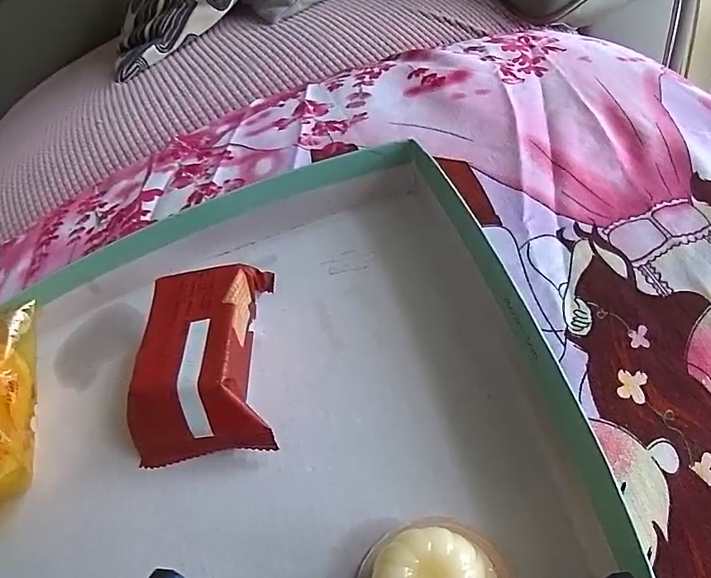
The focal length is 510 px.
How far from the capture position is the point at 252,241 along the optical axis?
24.8cm

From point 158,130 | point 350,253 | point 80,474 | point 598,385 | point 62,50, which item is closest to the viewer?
point 598,385

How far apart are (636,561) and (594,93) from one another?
0.963 feet

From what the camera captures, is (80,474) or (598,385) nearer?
(598,385)

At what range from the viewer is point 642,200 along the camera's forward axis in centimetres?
22.5

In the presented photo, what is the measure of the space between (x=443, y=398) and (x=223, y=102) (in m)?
0.328

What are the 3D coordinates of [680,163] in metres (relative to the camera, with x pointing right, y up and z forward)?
(0.176, 0.083, 0.239)

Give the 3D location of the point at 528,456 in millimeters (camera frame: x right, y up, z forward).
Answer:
(56, -52, 149)

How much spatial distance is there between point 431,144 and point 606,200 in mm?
103

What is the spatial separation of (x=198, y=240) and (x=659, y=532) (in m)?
0.227

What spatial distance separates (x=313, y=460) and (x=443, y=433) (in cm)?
4.5

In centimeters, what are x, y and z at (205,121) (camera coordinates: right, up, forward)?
(-11.8, 14.0, 38.3)

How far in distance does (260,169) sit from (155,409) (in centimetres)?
17.6

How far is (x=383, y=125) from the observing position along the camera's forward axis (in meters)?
0.310

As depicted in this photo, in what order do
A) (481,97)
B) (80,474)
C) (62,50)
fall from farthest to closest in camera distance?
(62,50), (481,97), (80,474)

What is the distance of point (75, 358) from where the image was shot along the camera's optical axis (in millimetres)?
228

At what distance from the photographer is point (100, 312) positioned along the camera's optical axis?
0.792 feet

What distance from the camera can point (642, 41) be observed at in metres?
0.476

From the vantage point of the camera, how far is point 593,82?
30.9 centimetres

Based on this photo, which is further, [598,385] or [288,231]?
[288,231]

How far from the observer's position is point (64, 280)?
0.234 meters

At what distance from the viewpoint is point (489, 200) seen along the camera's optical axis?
241mm

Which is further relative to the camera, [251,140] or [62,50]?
[62,50]
